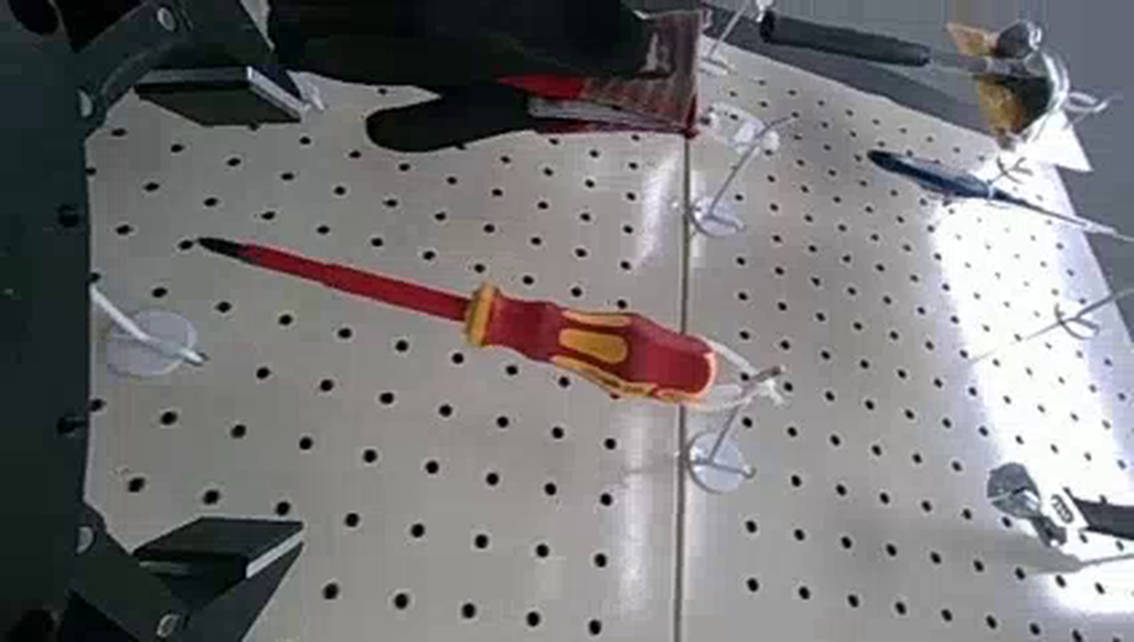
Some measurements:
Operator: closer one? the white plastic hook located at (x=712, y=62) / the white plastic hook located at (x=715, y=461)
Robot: the white plastic hook located at (x=715, y=461)
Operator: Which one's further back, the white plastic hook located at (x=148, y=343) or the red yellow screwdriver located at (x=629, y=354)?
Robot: the white plastic hook
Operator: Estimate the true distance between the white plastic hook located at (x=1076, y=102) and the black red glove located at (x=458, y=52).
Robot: 524 mm
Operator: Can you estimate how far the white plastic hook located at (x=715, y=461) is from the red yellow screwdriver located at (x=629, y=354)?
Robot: 127 mm
